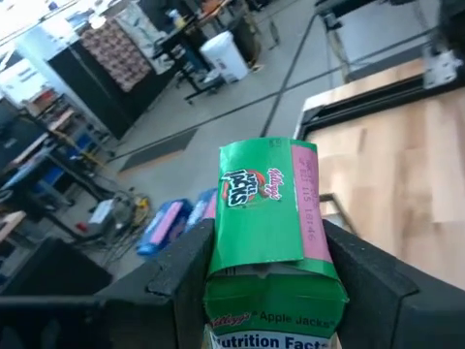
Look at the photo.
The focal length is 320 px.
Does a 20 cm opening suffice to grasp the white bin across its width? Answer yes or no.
no
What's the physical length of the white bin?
62 cm
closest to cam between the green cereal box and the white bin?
the green cereal box
